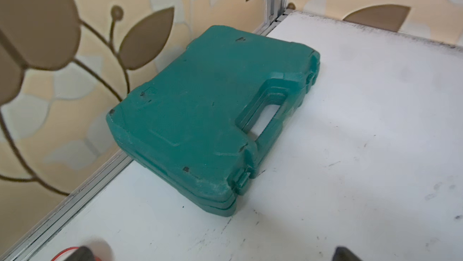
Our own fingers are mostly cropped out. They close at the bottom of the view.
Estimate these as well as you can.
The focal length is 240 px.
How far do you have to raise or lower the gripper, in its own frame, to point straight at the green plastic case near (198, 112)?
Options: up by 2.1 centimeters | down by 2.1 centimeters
down by 2.1 centimeters
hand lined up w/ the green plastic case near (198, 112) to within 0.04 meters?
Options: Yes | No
Yes
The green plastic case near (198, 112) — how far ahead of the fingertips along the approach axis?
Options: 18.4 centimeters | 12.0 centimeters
18.4 centimeters
